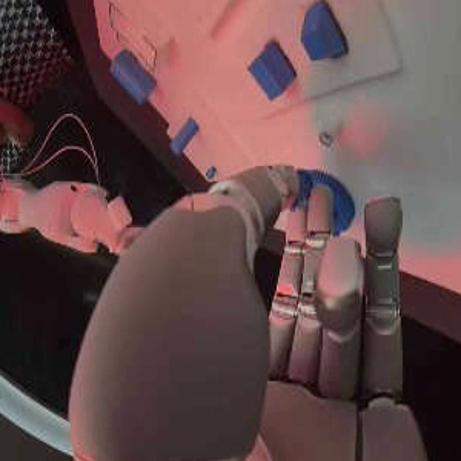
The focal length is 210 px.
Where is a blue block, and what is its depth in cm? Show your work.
Position in the image: (272, 69)
Opposite edges: (260, 53), (285, 89)
Size in pixels = √((285 − 260)² + (89 − 53)²) = 44 px
Physical size ≈ 2.1 cm
Distance = focal length × physical size / size in pixels = 210 × 2.1 / 44 = 10.0 cm
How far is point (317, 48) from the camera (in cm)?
6.7
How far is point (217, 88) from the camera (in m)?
0.162
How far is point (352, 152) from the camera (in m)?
0.125
